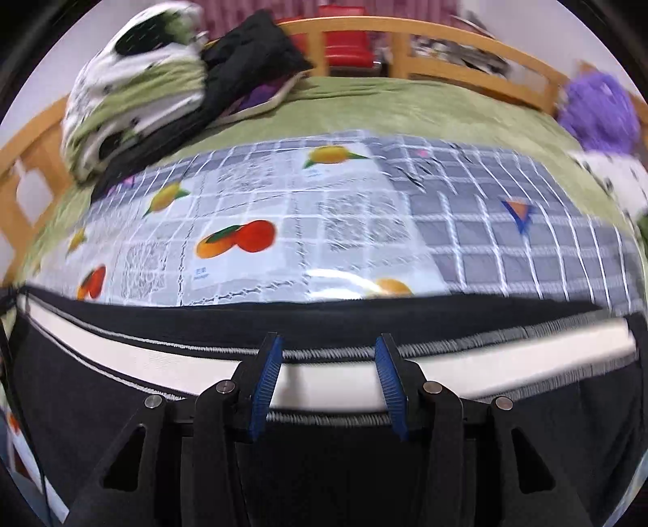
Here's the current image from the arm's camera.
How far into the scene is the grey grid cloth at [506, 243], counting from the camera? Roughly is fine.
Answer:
202 millimeters
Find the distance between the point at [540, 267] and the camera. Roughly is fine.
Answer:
183 millimeters
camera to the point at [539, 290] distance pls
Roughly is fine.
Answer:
173 millimeters
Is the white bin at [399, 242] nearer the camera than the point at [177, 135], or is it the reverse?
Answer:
white bin not visible
